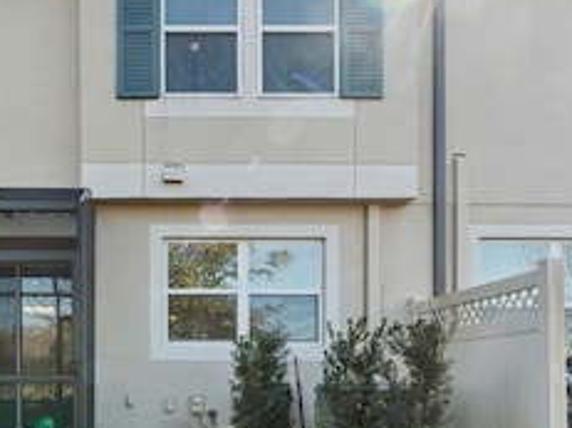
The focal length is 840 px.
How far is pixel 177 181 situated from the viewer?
359 inches

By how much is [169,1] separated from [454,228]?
409cm

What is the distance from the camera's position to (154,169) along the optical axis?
29.9 feet

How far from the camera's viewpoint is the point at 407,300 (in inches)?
388

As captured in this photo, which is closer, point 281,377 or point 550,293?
point 550,293

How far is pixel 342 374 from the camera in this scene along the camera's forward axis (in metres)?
8.02

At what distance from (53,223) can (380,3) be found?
4298 millimetres

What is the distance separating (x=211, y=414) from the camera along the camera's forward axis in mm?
9163

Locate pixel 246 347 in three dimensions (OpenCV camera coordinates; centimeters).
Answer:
(-42, 138, 867)

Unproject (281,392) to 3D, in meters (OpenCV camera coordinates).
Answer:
(-0.06, 1.84, 8.69)

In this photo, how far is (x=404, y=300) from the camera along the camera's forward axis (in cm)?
986

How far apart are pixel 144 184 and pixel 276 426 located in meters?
2.93

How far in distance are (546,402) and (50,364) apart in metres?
4.85

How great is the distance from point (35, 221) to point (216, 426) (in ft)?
10.0

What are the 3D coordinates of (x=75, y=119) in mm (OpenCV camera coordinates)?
(-2412, -1080, 9518)

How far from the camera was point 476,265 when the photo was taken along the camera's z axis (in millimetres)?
10192

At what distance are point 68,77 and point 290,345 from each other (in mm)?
3953

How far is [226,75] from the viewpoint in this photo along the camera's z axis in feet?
31.1

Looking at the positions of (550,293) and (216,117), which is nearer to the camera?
(550,293)

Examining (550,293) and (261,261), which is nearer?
(550,293)

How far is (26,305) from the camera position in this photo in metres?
9.24
